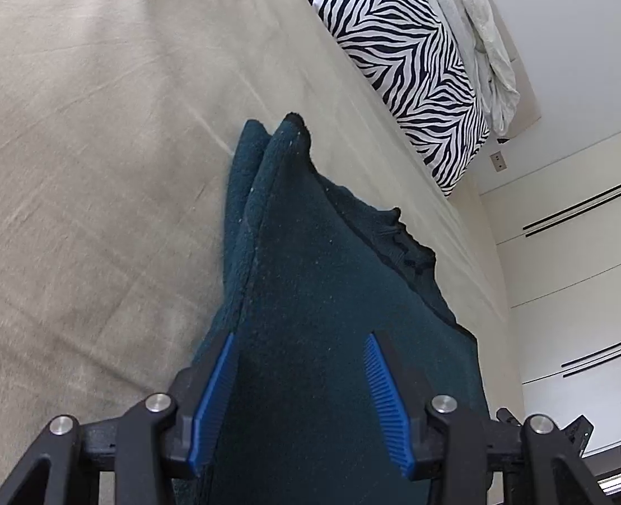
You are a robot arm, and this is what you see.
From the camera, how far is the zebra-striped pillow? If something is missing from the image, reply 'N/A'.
62.8 cm
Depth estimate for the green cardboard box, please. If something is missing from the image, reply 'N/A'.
N/A
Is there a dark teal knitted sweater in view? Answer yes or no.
Yes
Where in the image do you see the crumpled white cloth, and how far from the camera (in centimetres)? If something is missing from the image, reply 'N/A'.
474,10, 66.9 cm
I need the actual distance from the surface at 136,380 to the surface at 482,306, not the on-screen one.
75.7 cm
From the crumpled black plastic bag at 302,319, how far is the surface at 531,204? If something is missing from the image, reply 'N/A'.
N/A
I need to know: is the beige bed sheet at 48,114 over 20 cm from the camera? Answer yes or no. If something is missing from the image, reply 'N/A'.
No
